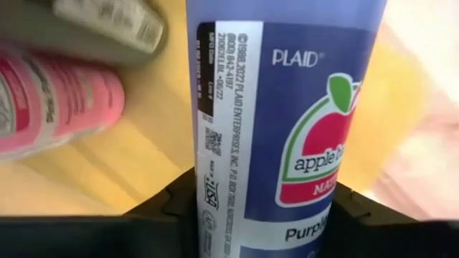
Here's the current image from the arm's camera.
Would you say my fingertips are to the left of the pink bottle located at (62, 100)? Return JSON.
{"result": false}

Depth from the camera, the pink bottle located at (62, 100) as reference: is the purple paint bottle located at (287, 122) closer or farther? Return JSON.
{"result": "closer"}

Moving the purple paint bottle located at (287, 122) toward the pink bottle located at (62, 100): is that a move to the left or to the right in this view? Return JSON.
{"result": "left"}

